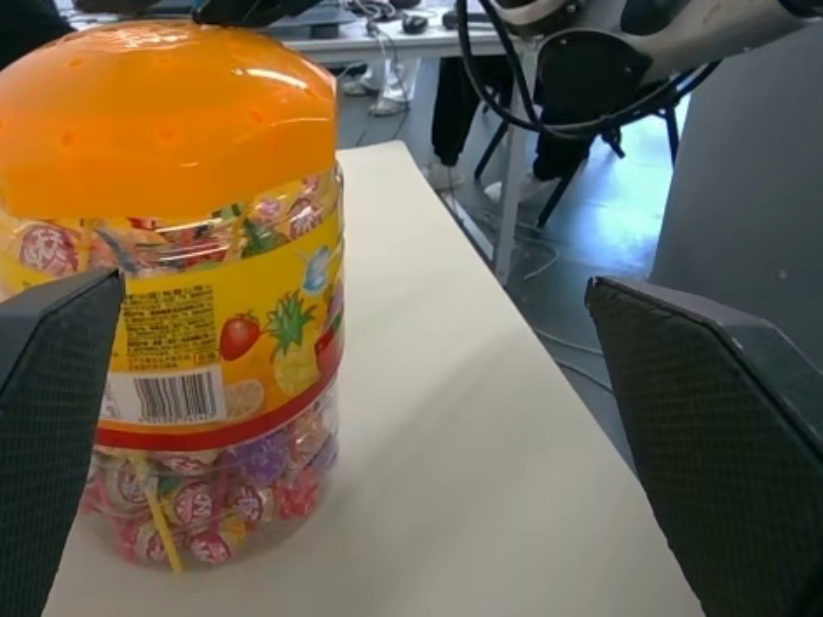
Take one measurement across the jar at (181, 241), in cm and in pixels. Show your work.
Real size ≈ 21.4 cm
Endpoints: (112, 24), (275, 533)
Size in the image = sqrt((275 - 112)^2 + (533 - 24)^2) = 534 px
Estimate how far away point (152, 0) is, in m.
0.305
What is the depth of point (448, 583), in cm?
28.6
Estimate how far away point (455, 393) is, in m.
0.399
